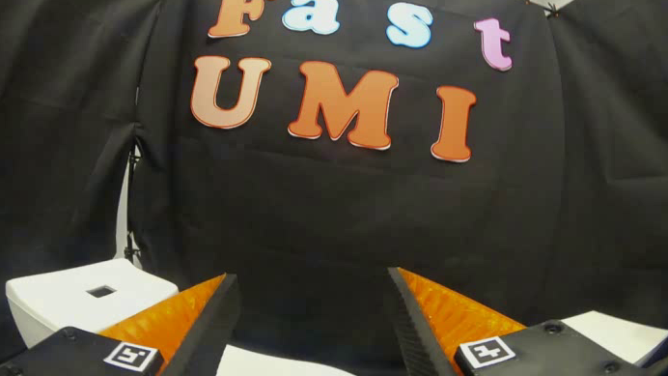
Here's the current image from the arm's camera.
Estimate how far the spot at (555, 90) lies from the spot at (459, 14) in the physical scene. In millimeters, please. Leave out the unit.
597
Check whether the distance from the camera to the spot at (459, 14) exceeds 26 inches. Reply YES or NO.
YES
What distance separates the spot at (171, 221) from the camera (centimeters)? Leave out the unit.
126.6
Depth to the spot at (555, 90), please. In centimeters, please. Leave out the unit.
111.8
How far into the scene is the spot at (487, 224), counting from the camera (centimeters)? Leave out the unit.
114.5
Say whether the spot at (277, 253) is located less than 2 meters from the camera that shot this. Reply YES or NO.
YES
